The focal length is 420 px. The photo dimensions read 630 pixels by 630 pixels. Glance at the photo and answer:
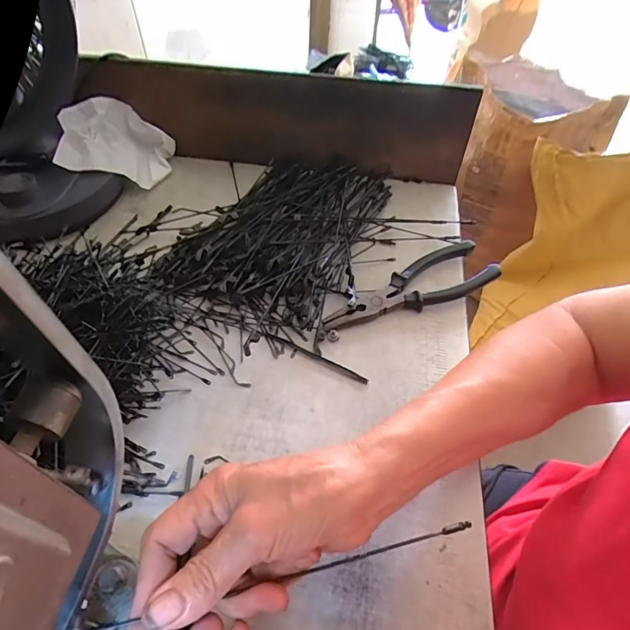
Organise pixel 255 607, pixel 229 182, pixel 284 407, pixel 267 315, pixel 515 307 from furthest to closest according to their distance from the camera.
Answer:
pixel 515 307 > pixel 229 182 > pixel 267 315 > pixel 284 407 > pixel 255 607

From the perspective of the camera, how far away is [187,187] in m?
0.51

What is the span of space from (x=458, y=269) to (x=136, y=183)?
0.38m

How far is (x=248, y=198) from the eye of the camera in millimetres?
467

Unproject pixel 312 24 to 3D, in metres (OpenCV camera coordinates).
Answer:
(-0.015, -1.508, 2.186)

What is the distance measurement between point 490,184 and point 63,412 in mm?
1111

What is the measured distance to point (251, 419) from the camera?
0.33 metres

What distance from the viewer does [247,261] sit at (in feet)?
1.33

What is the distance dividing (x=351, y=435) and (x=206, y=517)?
0.468 ft

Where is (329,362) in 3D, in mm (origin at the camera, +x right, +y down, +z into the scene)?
(13, 41, 363)

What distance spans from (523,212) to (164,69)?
96.4cm

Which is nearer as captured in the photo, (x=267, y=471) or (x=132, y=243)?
(x=267, y=471)

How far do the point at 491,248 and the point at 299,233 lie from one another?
935 millimetres

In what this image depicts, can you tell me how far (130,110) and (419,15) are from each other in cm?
211.4

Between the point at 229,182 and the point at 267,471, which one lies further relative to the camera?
the point at 229,182

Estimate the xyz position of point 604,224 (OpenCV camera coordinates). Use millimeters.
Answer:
(610, -191, 887)

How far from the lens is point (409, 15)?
2031 mm

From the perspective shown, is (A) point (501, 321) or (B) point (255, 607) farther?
(A) point (501, 321)

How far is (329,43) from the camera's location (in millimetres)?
2329

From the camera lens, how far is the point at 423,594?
0.26m

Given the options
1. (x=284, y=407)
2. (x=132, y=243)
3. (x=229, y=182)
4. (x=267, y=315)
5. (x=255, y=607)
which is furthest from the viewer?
(x=229, y=182)

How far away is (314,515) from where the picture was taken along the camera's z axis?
19.8cm

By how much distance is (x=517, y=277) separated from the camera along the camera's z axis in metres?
1.11
